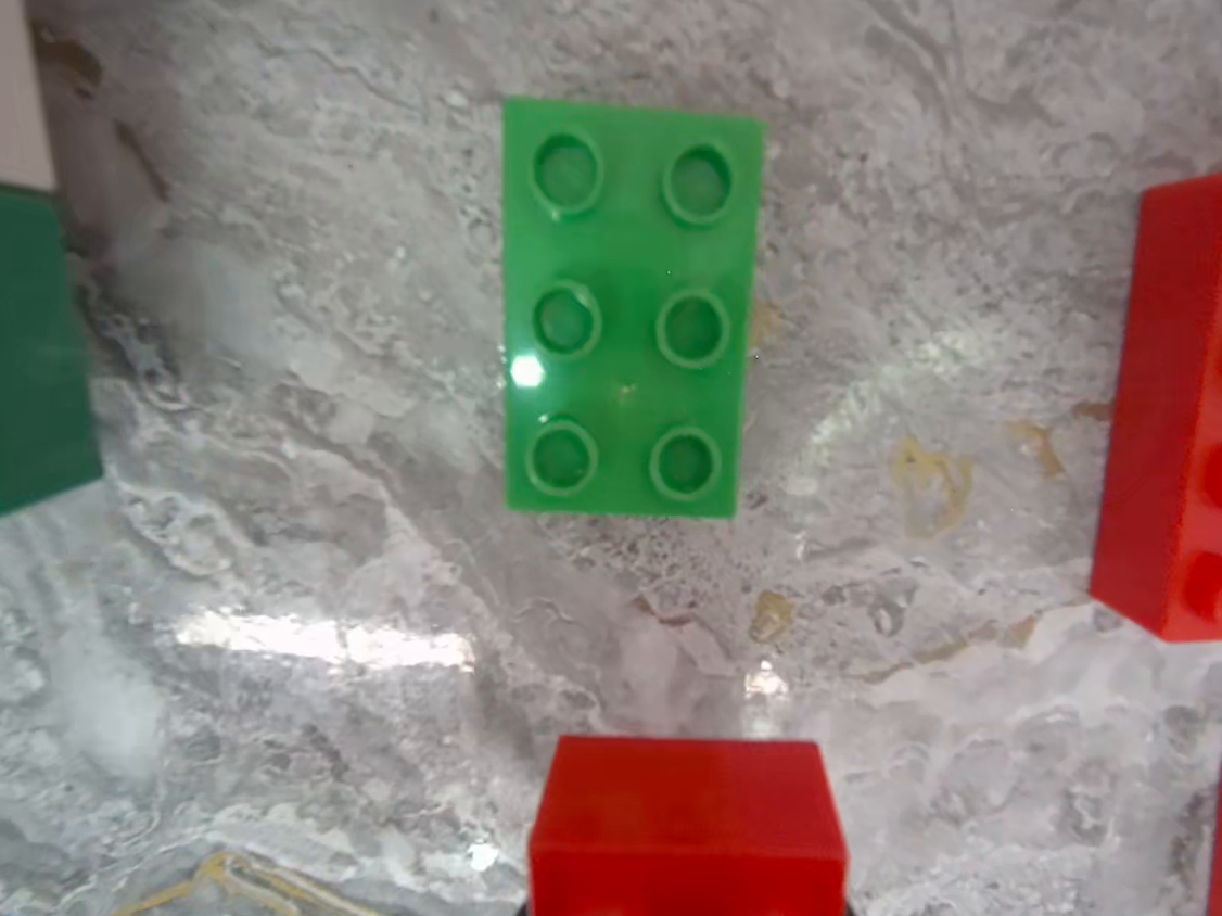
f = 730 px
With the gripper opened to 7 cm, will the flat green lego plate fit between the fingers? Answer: yes
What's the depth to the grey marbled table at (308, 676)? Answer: approximately 12.3 cm
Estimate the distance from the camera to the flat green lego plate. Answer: approximately 9.2 cm
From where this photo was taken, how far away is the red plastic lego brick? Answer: approximately 7.3 cm
